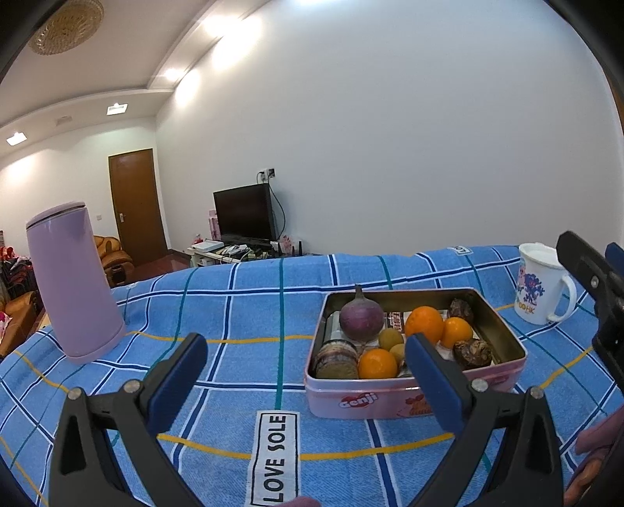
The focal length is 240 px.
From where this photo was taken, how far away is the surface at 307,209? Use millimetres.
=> 1645 mm, roughly.
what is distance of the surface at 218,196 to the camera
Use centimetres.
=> It's roughly 206.4 cm from the lens.
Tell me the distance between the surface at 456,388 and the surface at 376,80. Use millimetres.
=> The distance is about 1507 mm.
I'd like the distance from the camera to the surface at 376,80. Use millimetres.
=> 1013 mm.
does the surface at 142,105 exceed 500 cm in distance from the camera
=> No
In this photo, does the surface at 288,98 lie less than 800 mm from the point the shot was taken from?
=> No
